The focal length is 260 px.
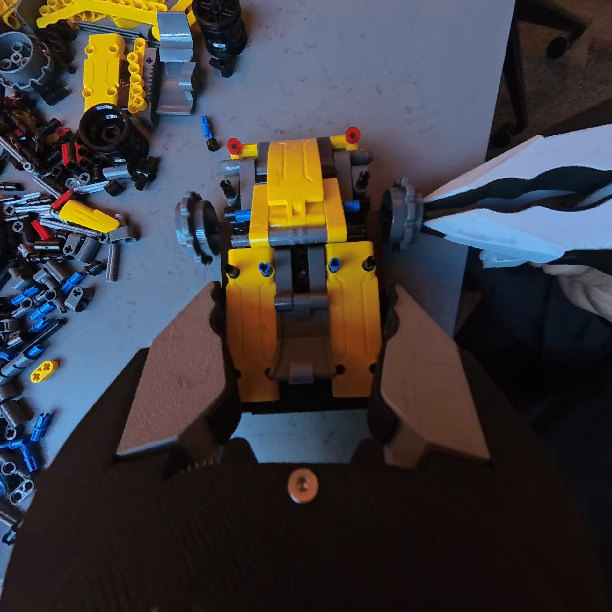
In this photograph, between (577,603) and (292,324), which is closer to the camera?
(577,603)

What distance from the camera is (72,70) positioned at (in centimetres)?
17.9

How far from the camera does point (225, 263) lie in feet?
0.45

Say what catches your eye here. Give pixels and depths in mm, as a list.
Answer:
- black wheel (105,130): 161 mm
- grey worktop (381,83): 175 mm
- toy car (299,265): 125 mm
- small blue pin (207,127): 169 mm
- yellow assembly (295,172): 125 mm

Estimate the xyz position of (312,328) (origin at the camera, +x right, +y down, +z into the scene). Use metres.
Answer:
(0.003, 0.010, 0.119)

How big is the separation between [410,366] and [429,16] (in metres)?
0.25

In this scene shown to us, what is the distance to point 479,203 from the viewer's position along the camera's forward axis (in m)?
0.15

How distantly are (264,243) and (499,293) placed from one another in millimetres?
277

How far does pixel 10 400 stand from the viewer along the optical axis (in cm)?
15.4

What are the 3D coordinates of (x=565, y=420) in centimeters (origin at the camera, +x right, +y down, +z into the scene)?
(22.2, 9.8, 21.9)

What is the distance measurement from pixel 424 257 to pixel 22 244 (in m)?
0.26

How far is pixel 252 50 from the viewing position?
0.18 metres

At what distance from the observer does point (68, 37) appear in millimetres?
181

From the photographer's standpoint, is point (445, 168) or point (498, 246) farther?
point (445, 168)

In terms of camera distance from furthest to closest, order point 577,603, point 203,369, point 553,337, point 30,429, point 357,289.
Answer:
point 553,337, point 30,429, point 357,289, point 203,369, point 577,603

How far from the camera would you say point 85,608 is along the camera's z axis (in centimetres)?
3.7

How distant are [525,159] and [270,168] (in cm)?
12.7

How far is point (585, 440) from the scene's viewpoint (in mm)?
207
